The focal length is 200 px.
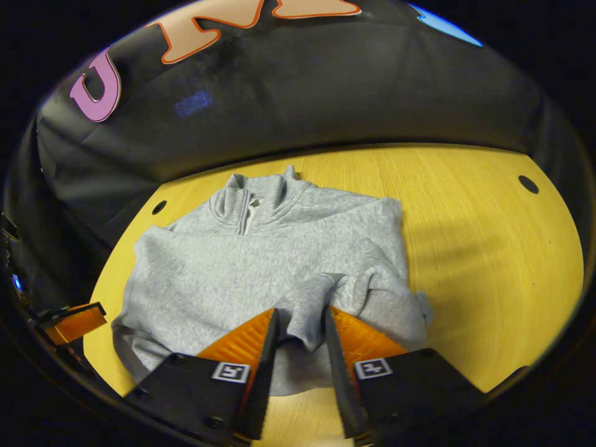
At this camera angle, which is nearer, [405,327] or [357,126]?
[405,327]

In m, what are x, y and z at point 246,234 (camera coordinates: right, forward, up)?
(-0.065, 0.246, -0.015)

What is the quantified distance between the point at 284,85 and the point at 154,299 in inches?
16.40

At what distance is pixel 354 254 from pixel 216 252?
164 millimetres

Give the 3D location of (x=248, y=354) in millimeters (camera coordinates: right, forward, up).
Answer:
(-25, 77, -74)

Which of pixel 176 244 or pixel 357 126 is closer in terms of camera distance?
pixel 176 244

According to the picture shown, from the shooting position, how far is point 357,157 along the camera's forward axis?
319 mm

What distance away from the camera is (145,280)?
20.5cm

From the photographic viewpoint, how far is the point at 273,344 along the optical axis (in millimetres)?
93

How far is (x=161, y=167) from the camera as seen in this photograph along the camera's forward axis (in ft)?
1.403

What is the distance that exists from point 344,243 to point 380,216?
0.166ft

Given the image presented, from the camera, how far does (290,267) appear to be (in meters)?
0.196

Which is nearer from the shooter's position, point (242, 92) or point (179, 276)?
point (179, 276)

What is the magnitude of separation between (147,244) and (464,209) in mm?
465

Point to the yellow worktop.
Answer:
(491, 248)

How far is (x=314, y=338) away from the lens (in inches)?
4.50

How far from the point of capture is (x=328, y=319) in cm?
11.7

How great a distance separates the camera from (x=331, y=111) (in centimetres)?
30.3

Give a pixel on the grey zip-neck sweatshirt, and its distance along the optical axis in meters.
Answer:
[249, 267], 0.209 meters
